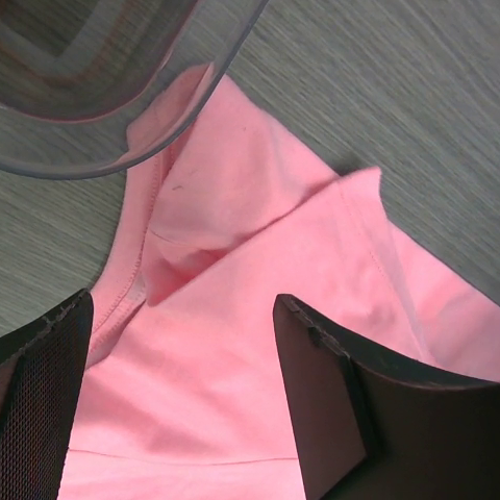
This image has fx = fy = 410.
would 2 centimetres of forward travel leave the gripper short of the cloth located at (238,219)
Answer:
yes
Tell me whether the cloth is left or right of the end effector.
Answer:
right
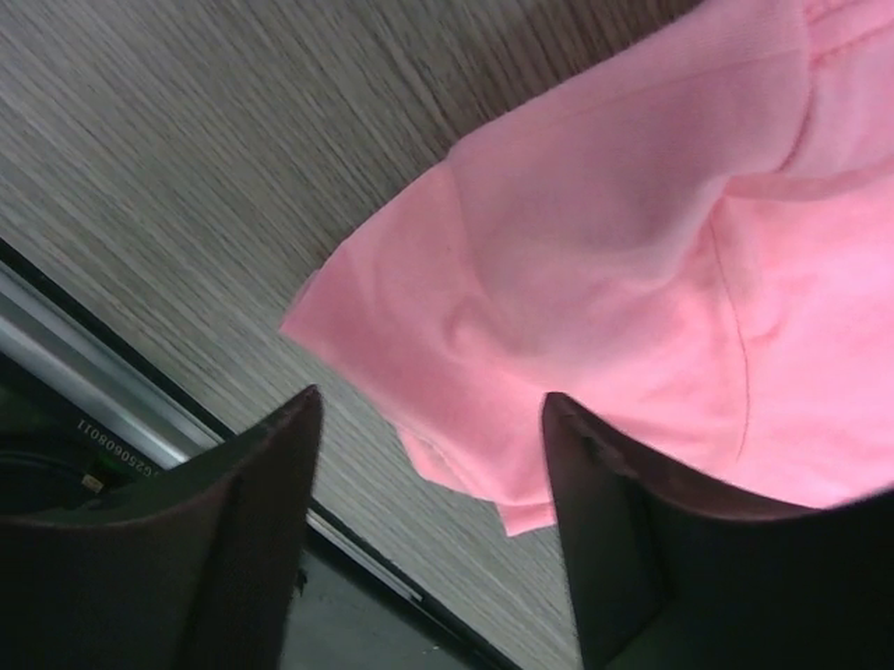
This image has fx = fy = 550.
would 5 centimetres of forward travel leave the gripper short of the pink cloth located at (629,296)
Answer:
no
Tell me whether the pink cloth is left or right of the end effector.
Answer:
right
